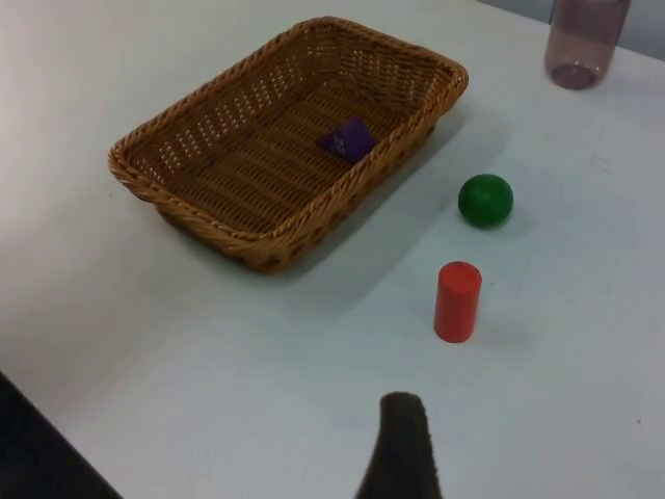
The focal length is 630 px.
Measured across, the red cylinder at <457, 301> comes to 0.028 m.
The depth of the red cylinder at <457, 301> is 0.423 m.
